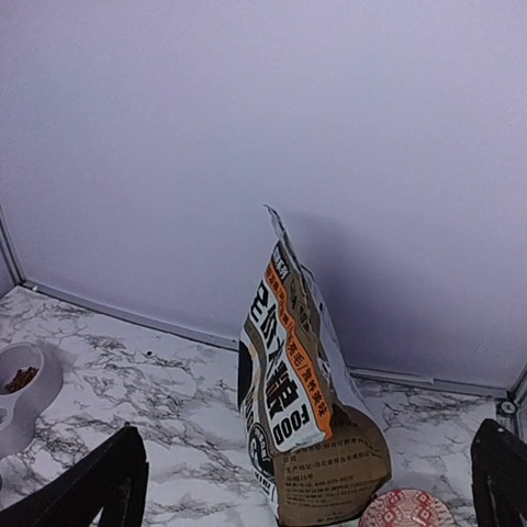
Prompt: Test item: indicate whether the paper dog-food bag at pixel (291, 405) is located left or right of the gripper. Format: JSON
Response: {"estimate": "left"}

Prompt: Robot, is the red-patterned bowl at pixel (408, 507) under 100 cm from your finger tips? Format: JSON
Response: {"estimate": true}

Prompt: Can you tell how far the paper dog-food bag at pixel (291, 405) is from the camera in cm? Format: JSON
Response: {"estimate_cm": 31.4}

